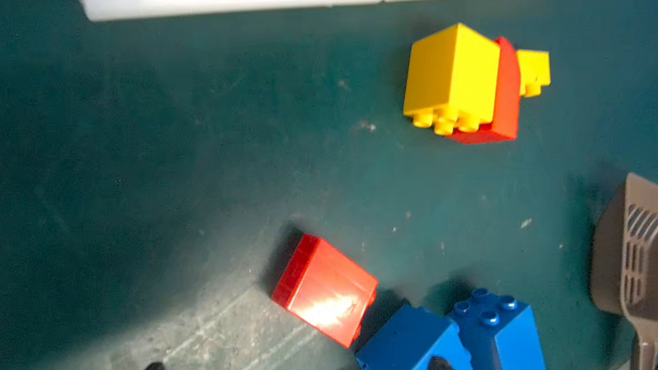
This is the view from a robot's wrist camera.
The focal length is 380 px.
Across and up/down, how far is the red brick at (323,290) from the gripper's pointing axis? Right 1.3 cm, down 3.6 cm
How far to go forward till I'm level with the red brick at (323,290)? 5.8 cm
